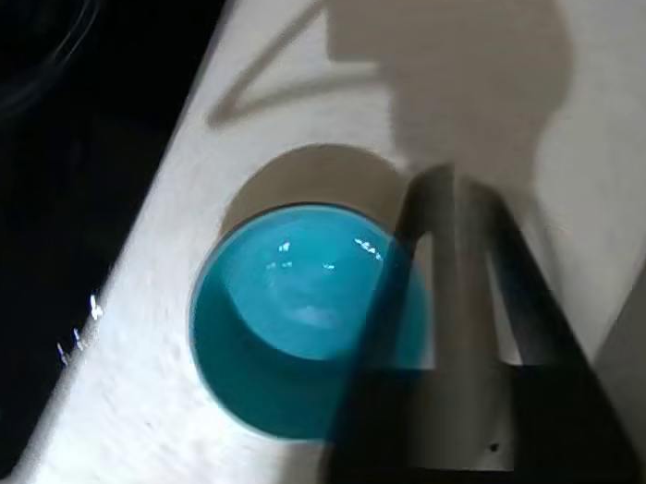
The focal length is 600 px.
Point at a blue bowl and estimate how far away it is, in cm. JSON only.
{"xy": [286, 284], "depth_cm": 33.1}
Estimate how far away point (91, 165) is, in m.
0.326
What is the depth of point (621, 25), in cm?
36.6
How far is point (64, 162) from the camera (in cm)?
32.4
